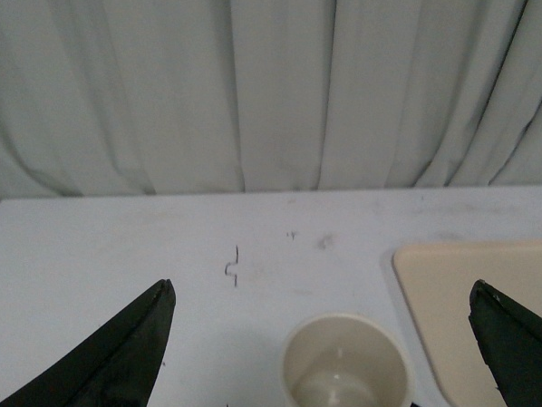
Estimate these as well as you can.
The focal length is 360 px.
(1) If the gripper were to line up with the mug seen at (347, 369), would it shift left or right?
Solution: right
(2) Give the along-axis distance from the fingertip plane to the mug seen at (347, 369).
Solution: 13.3 centimetres
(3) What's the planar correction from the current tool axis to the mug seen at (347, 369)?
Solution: right: 5.1 centimetres; down: 22.3 centimetres
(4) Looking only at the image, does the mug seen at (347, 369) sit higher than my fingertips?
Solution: no
